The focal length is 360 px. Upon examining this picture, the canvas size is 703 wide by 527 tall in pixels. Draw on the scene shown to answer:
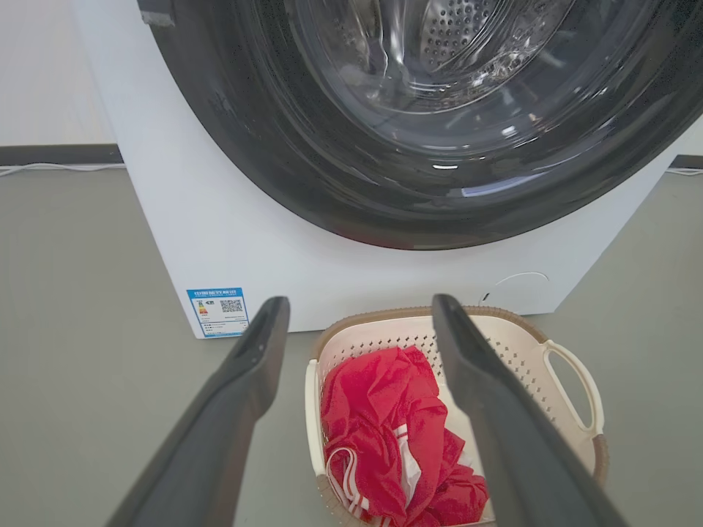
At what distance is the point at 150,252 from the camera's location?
0.673 metres

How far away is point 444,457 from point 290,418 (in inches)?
8.05

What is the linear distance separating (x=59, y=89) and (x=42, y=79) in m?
0.045

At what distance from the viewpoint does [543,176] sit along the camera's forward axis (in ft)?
1.283

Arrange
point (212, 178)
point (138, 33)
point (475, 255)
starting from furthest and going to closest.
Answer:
1. point (475, 255)
2. point (212, 178)
3. point (138, 33)

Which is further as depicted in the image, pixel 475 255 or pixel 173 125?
pixel 475 255

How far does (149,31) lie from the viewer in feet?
0.888

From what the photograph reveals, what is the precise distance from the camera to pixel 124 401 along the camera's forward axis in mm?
476

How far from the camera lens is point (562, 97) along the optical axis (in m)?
0.370

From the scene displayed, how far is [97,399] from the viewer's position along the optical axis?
0.475 m

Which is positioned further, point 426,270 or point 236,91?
point 426,270

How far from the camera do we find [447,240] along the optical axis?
15.95 inches

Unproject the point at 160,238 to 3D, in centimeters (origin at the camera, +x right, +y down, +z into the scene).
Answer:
(-21.4, -2.8, 41.0)

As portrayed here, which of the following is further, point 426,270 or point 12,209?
point 12,209

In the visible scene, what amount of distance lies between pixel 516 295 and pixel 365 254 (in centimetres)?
28.3

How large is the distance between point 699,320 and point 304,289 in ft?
2.766

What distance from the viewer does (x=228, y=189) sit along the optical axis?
14.74 inches

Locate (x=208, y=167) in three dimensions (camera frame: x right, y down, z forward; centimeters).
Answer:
(-13.8, -9.2, 35.5)

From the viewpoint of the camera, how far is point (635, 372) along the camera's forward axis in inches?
23.56

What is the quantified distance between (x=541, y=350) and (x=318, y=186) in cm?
33.9

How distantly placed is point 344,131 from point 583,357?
1.875 ft

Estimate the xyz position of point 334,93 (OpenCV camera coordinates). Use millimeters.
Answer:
(-15, -154, 329)

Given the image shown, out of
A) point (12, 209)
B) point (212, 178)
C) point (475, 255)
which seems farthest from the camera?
point (12, 209)
